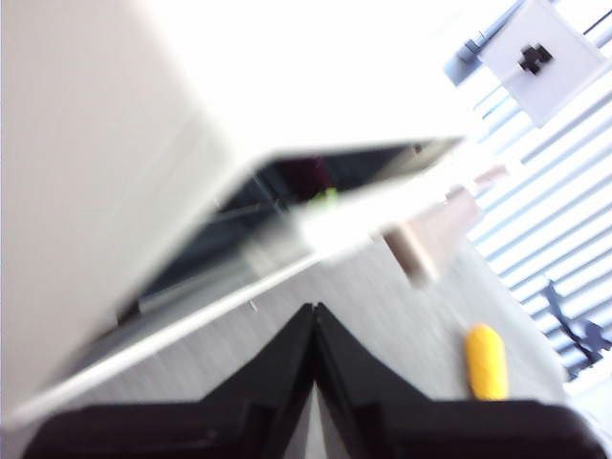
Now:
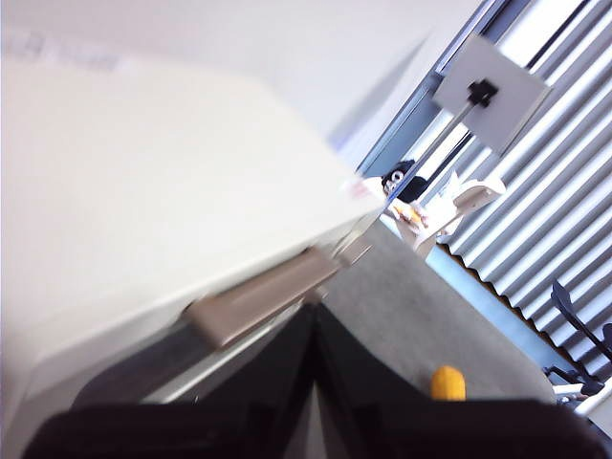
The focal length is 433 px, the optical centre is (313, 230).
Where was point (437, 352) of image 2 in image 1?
[468, 310]
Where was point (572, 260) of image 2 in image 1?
[566, 253]
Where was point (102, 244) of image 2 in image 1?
[285, 45]
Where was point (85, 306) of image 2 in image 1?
[290, 103]
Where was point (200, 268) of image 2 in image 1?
[375, 115]
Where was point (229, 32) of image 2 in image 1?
out of view
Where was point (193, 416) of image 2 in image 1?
on the gripper
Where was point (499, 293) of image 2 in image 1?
hidden
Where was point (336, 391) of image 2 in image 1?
on the gripper
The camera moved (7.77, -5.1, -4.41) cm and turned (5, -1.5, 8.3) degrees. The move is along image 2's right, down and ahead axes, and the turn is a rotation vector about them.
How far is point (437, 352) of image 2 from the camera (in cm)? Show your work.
Match in image 1: (468, 310)
Lens distortion: small
With the camera's turn undone = (468, 310) rotated by (-5, 1.5, -8.3) degrees = (497, 326)
Parallax in x = 497 - 437 = 60 px
Pixels from centre = 497 - 313 = 184 px
Depth = (focal length · move right - pixels from centre · move ahead) / parallax = (433 · 7.77 - 184 · (-4.41)) / 60 = (3364.41 - (-811.44)) / 60 = 4175.85 / 60 = 69.6 cm
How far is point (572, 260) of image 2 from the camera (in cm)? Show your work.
Match in image 1: (566, 253)
Lens distortion: small
With the camera's turn undone = (566, 253) rotated by (-5, 1.5, -8.3) degrees = (586, 253)
Parallax in x = 586 - 572 = 14 px
Pixels from centre = 586 - 313 = 273 px
Depth = (focal length · move right - pixels from centre · move ahead) / parallax = (433 · 7.77 - 273 · (-4.41)) / 14 = (3364.41 - (-1203.93)) / 14 = 4568.34 / 14 = 326.3 cm
